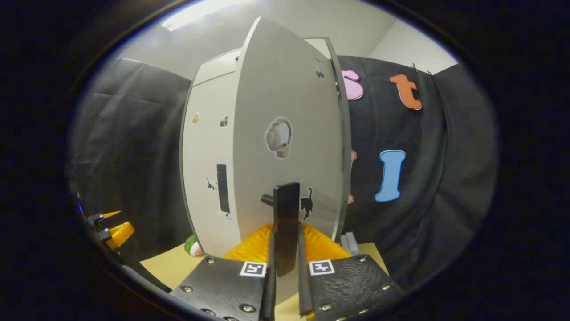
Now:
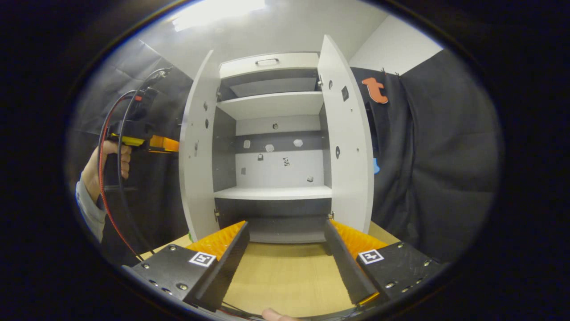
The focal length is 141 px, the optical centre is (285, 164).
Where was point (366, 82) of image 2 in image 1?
[396, 80]
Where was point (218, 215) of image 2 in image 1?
hidden
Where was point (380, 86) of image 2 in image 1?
[412, 87]
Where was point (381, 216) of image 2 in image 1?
[388, 242]
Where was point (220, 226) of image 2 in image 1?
hidden
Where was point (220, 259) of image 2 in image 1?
on the gripper
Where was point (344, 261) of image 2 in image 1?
on the gripper
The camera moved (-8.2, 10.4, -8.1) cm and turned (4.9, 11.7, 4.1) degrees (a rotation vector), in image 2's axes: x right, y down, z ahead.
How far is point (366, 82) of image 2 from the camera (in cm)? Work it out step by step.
Same point in image 1: (396, 80)
Lens distortion: too large to triangulate
Depth ≈ 52.5 cm
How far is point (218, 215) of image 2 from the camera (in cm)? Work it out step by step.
Same point in image 1: hidden, so can't triangulate
Depth ≈ 41.6 cm
